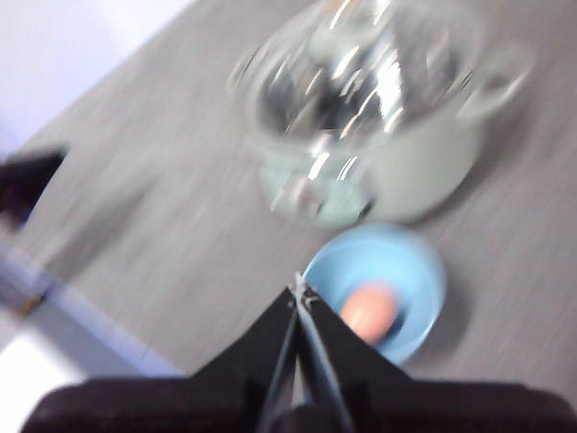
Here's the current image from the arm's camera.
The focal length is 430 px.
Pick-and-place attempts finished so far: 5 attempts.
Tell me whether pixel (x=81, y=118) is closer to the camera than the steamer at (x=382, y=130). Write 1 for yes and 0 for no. 0
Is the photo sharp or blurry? The photo is blurry, with soft edges on the objects.
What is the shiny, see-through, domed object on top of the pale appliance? It is a clear lid.
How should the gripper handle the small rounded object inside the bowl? It should close slowly and grip it gently, since it looks like an egg and could crack.
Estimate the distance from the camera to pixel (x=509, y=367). Approximately 339 mm.
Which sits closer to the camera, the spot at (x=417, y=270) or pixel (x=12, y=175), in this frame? The spot at (x=417, y=270).
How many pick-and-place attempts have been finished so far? So far, 5 attempts have been finished.
